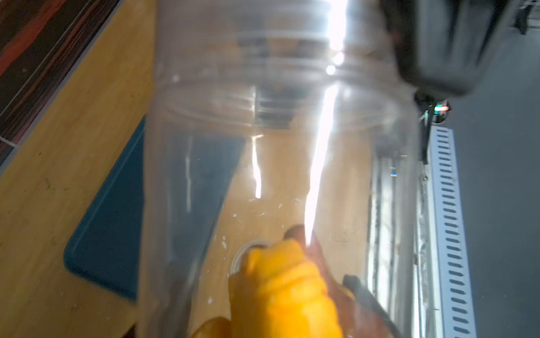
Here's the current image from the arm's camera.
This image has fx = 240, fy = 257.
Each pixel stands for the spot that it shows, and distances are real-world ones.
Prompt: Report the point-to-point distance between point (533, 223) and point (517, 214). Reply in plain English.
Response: In the real scene, point (533, 223) and point (517, 214) are separated by 2.2 centimeters, point to point.

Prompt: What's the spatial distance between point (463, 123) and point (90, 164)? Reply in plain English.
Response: From point (463, 123) to point (90, 164) it is 71.2 centimeters.

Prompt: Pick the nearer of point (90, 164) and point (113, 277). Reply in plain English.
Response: Between point (113, 277) and point (90, 164), the nearer to the camera turns out to be point (113, 277).

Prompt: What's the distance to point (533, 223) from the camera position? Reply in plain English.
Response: In this image, the depth of point (533, 223) is roughly 38.1 centimeters.

